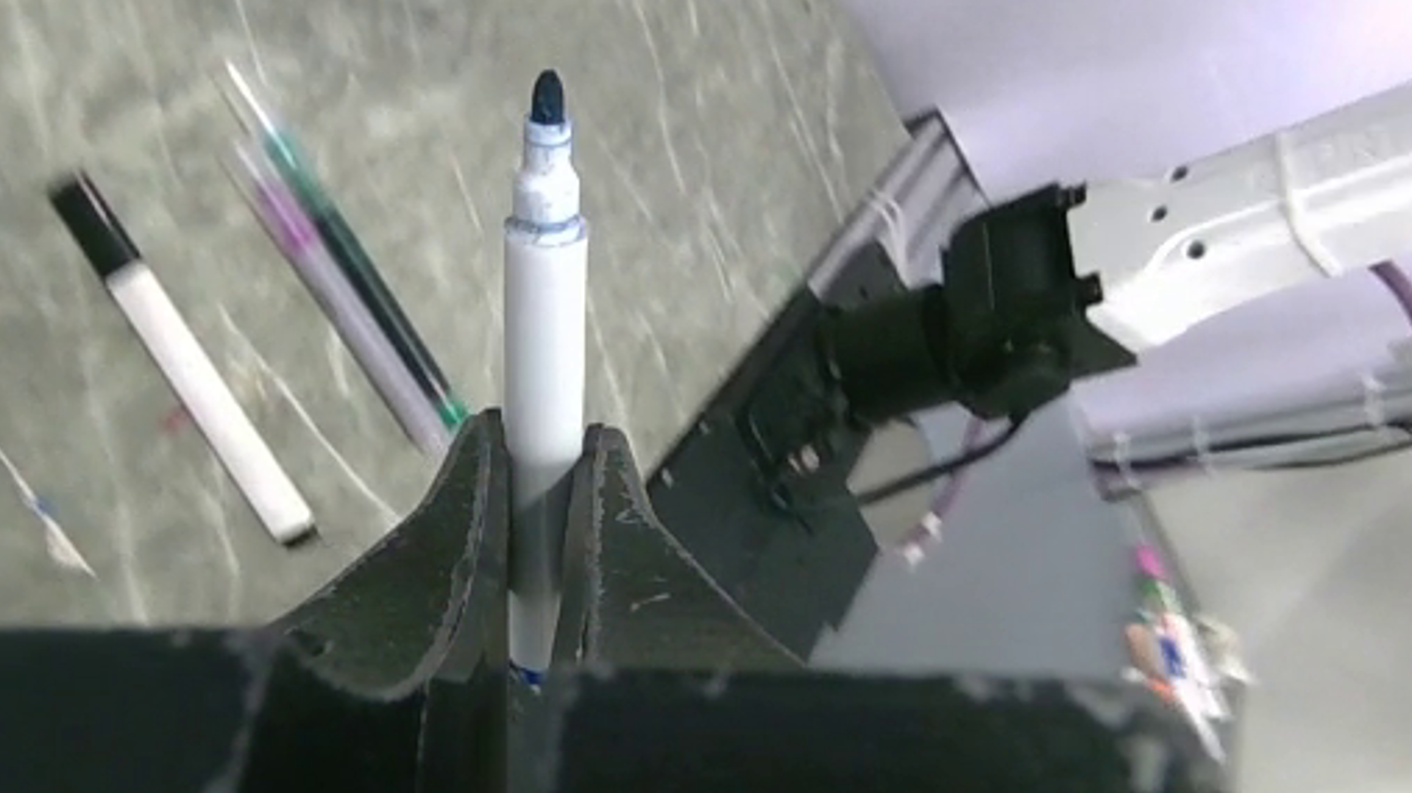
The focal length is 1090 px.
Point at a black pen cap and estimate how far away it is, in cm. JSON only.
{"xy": [79, 201], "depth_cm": 30.0}
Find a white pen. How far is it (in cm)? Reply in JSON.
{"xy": [541, 235], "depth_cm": 10.9}
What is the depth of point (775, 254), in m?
0.57
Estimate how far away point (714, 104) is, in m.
0.57
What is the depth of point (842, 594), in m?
0.52
